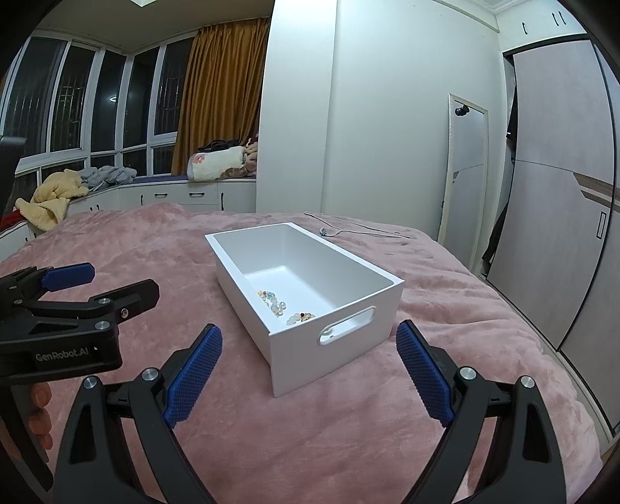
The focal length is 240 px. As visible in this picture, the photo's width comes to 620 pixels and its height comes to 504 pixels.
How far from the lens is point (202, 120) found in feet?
5.847

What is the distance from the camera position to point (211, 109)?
70.35 inches

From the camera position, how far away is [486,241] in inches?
58.31

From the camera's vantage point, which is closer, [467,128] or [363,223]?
[363,223]

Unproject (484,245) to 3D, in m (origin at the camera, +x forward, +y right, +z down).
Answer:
(1.492, 1.365, -0.096)

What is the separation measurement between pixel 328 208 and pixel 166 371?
138.9cm

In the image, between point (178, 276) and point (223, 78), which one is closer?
point (178, 276)

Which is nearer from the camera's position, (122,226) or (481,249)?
(122,226)

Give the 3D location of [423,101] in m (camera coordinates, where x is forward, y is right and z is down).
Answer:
(1.152, 0.729, -0.999)

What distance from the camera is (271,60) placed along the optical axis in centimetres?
99.5

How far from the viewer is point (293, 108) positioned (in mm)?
1127

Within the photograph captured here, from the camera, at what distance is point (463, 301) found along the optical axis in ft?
1.168

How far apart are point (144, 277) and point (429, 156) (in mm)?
1575

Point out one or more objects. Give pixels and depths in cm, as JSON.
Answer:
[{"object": "pink bed", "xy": [154, 248], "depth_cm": 49.4}]

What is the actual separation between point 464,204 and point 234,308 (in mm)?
1639

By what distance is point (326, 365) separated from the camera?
250mm

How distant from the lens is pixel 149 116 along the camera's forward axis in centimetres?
182.5

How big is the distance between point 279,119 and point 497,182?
1.623m
